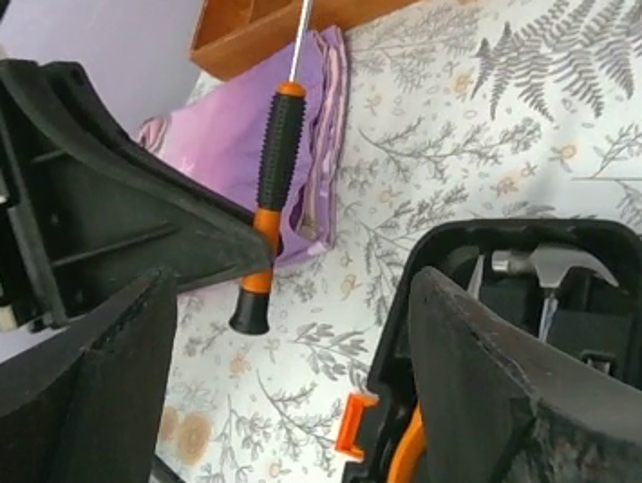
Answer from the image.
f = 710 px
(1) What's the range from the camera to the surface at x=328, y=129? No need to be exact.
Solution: 56 centimeters
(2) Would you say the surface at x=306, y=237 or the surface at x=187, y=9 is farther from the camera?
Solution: the surface at x=187, y=9
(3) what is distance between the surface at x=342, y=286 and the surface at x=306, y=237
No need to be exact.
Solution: 4 centimeters
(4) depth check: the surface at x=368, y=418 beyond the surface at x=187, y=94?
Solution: no
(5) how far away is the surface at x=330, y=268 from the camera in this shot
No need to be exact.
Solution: 52 centimeters
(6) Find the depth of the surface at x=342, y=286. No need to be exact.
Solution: 50 centimeters
